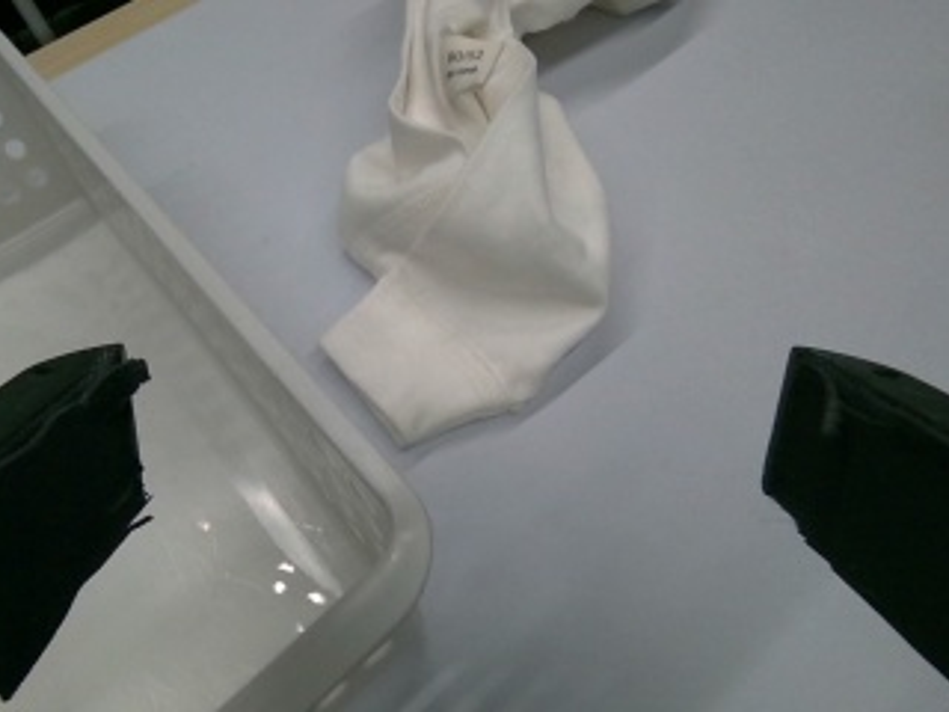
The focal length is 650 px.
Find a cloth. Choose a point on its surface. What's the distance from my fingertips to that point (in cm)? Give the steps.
Where the fingertips would meet: pixel (458, 399), depth ≈ 11.4 cm
Cloth: pixel (475, 215), depth ≈ 20.8 cm
Ahead = object depth − fingertip depth = 20.8 − 11.4 = 9.4 cm
Right of the fingertips ≈ 1.4 cm
Down from the fingertips ≈ -5.3 cm
Straight-line distance = √(ahead² + right² + down²) = √(9.4² + 1.4² + (-5.3)²) = 10.9 cm
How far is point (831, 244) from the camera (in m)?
0.23
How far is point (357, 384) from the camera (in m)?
0.23
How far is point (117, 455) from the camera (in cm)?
8.1
